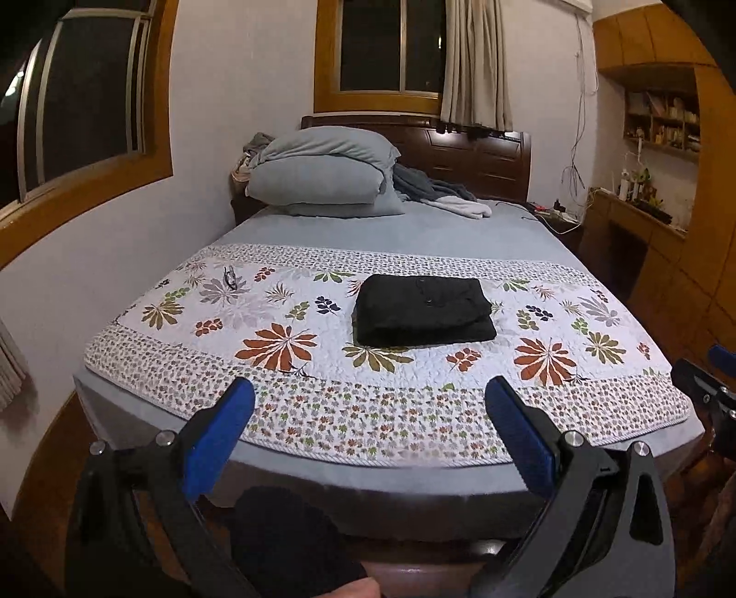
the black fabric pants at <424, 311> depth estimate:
63.6 cm
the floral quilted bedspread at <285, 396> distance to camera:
47.0 cm
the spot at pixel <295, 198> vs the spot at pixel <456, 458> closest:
the spot at pixel <456, 458>
